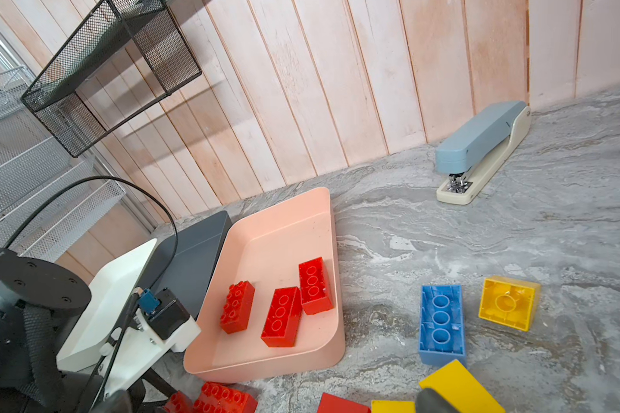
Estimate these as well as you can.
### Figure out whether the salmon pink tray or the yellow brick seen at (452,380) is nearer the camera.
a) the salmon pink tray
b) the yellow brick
b

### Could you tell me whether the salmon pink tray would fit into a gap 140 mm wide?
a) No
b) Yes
a

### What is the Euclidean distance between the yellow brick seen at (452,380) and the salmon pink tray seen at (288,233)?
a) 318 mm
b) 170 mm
a

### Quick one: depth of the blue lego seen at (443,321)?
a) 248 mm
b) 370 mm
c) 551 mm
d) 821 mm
a

